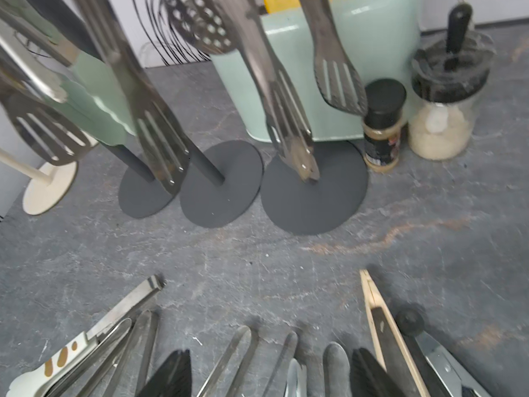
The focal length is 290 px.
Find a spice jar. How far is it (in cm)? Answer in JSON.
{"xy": [384, 122], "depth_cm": 27.1}
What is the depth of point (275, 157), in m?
0.41
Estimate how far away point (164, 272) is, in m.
0.40
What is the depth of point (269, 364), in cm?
29.6
